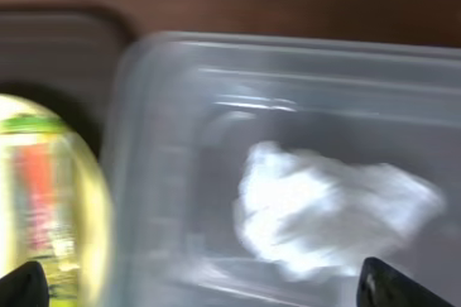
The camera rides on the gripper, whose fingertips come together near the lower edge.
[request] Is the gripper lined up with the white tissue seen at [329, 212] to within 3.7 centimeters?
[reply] No.
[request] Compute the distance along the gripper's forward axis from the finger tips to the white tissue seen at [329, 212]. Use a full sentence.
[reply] The along-axis distance from the fingertips to the white tissue seen at [329, 212] works out to 4.5 inches.
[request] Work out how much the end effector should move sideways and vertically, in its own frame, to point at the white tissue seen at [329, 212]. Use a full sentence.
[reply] The sideways and vertical offset from the gripper's axis to the white tissue seen at [329, 212] is 2.8 inches to the right and 2.1 inches down.
